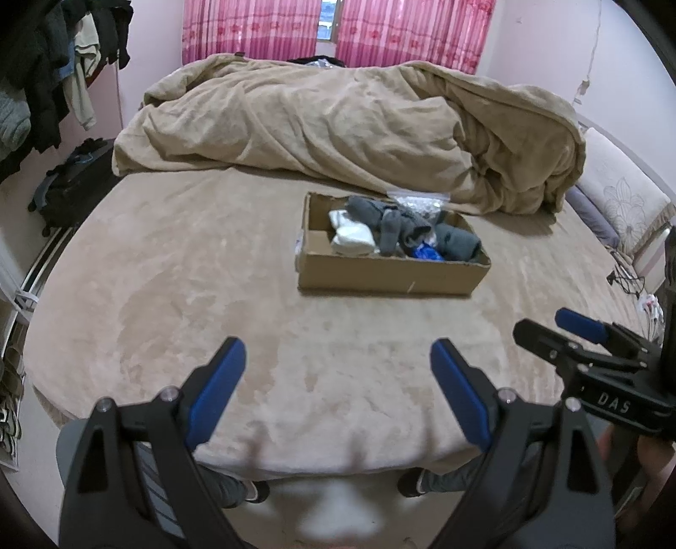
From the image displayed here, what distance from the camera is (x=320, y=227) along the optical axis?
0.38 meters

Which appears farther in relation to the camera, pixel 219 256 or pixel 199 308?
pixel 219 256

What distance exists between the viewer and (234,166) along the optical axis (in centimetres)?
50.2

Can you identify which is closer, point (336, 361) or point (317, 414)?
point (317, 414)

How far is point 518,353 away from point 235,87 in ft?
2.36

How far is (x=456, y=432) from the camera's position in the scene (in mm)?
234

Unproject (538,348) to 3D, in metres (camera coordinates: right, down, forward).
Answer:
(0.124, 0.046, 0.118)

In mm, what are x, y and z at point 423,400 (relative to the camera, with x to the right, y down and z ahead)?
(98, 142, 253)

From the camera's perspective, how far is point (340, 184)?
1.651 feet

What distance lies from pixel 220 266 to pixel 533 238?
70.9cm

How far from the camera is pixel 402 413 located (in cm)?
24.3

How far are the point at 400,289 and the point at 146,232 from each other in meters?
0.40

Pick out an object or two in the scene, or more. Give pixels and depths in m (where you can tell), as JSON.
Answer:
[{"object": "bed", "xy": [190, 274], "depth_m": 0.304}, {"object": "dark grey roll", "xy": [459, 243], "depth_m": 0.334}, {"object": "blue packet", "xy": [426, 253]}, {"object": "dark suitcase", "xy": [68, 186]}, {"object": "shallow cardboard box", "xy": [392, 277], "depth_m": 0.306}, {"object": "pillow", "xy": [617, 202]}]

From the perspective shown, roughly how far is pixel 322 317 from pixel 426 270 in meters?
0.14

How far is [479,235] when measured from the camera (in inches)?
18.85

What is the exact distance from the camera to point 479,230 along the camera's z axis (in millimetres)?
492

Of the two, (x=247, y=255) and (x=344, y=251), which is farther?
(x=247, y=255)

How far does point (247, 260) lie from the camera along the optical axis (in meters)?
0.34
